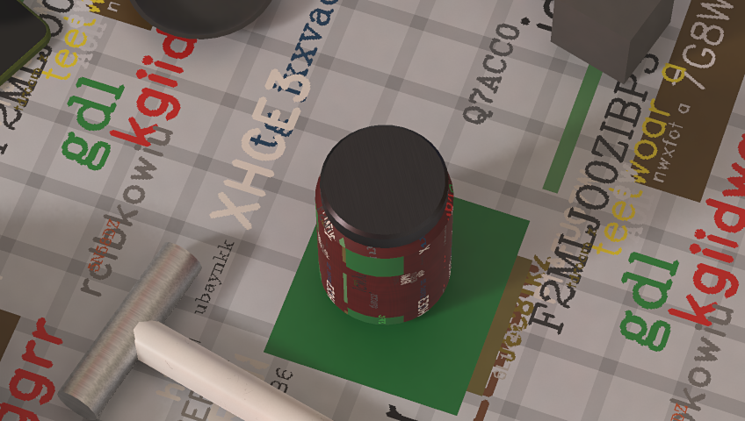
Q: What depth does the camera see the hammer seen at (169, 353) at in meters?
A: 1.64
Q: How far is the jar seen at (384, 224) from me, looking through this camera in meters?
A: 1.58
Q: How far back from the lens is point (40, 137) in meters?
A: 1.74
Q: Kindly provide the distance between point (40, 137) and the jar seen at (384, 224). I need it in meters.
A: 0.26
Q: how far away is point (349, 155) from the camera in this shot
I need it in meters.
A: 1.60
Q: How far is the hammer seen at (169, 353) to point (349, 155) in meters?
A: 0.16
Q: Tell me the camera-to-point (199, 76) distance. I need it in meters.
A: 1.75
